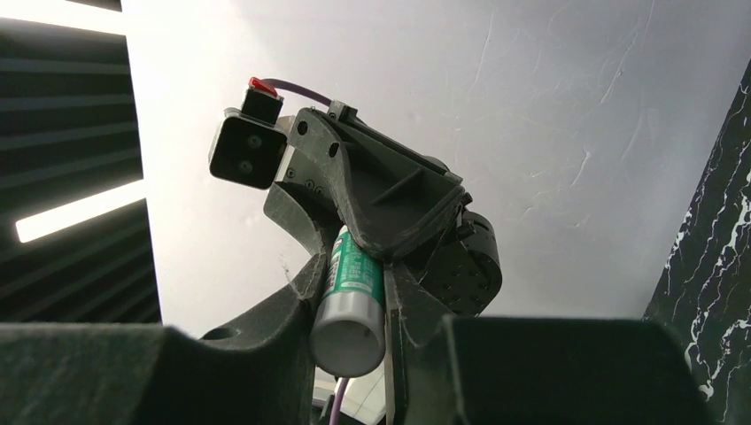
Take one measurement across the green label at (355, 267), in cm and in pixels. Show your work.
True span ≈ 1.7 cm
Edges: (329, 264), (382, 271)
Span in pixels = √((382 - 329)² + (271 - 264)²) = 53 px
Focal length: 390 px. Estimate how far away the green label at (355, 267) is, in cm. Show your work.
Depth = focal length · true span / span in pixels = 390 · 1.7 / 53 = 12.5 cm
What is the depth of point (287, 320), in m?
0.08
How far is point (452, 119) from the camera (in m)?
0.61
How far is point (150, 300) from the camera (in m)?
2.60
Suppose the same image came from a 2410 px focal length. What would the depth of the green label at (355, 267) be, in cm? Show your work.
Depth = focal length · true span / span in pixels = 2410 · 1.7 / 53 = 77.3 cm
